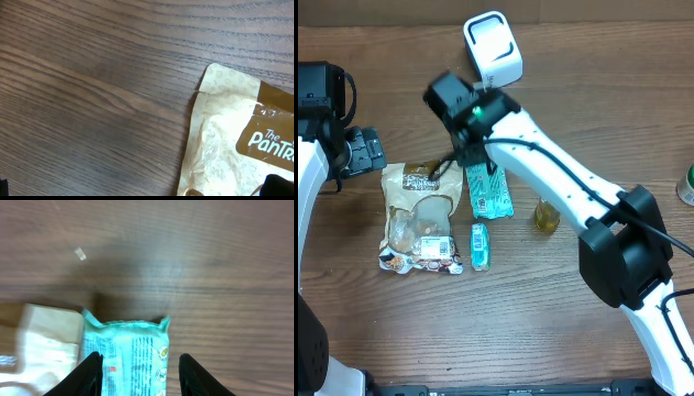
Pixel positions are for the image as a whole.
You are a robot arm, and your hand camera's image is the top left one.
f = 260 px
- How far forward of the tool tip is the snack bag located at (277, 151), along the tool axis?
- 10cm
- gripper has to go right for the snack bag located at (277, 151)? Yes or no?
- yes
